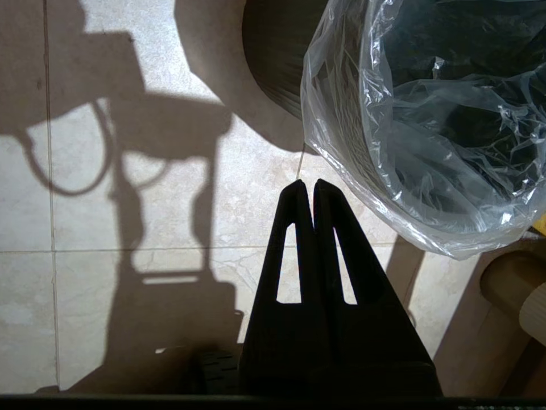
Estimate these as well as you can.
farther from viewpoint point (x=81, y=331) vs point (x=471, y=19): point (x=81, y=331)
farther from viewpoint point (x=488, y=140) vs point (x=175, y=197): point (x=175, y=197)
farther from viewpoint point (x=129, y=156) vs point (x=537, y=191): point (x=129, y=156)
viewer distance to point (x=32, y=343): 0.489 meters
